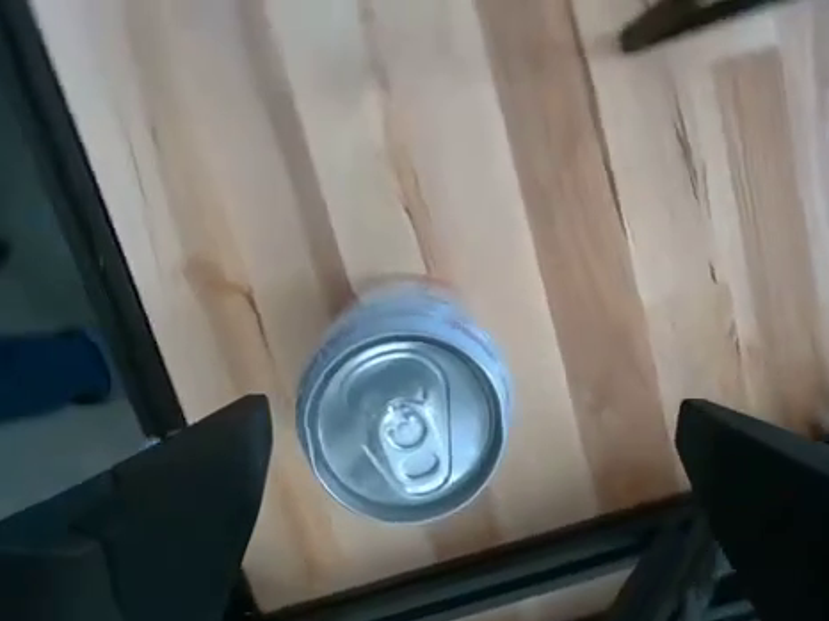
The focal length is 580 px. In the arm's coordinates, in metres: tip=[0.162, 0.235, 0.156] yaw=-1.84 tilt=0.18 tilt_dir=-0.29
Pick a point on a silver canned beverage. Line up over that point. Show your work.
Silver canned beverage: at (406, 381)
Going straight down, the gripper lands at: (473, 359)
Offset right in the picture ≈ -0.017 m
Offset up in the picture ≈ -0.006 m
Picture right, in the arm's axes = (cos(yaw), sin(yaw)) = (cos(-1.84), sin(-1.84)) = (-0.266, -0.964)
Picture up, in the arm's axes = (-sin(yaw), cos(yaw)) = (0.964, -0.266)
Move = offset right × picture right + offset up × picture up = -0.017 × (-0.266, -0.964) + (-0.006) × (0.964, -0.266) = (-0.001, 0.018) m
Target = tip + move = (0.162, 0.235) + (-0.001, 0.018) = (0.161, 0.253) m
Distance to move = √((-0.001)² + 0.018²) = 0.018 m
Lined up before the move (within 0.02 m)? 0.018 < 0.02, so yes
